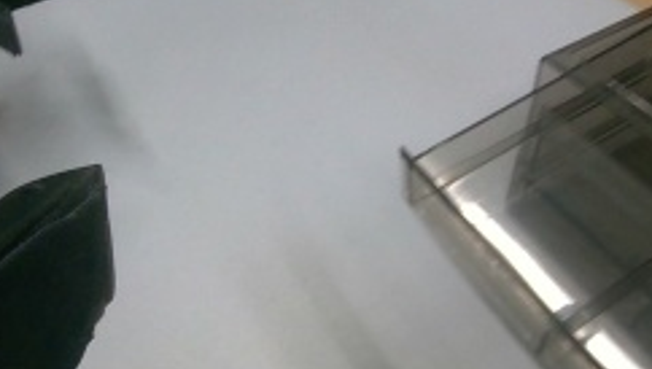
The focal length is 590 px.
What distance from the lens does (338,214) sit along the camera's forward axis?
0.316 m

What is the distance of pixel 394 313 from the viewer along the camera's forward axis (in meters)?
0.277

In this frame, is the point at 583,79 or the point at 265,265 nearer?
the point at 583,79

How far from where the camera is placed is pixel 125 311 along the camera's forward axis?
0.952ft

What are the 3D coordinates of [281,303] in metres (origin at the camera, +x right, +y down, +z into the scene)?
(-0.021, 0.057, 0.286)

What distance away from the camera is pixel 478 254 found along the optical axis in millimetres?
196

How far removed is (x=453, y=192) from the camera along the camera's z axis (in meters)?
0.231

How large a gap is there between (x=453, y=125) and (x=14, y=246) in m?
0.308

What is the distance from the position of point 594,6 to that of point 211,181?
29.7 centimetres

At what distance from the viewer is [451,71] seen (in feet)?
1.252

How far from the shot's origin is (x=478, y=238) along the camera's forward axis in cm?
18.9

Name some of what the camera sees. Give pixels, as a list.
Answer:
- pulled-out drawer (575,238)

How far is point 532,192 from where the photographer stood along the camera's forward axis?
27.5 cm

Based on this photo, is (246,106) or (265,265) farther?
(246,106)

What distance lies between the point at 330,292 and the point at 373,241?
0.036 meters

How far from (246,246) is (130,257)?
0.201 ft

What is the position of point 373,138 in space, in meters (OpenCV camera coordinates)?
(0.028, -0.028, 0.349)
